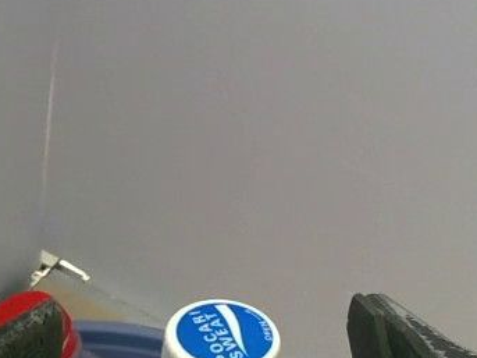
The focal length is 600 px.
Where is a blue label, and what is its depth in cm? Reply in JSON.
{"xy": [224, 330], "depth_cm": 15.2}
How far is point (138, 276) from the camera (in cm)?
60.9
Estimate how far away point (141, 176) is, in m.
0.544
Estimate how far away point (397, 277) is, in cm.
50.5
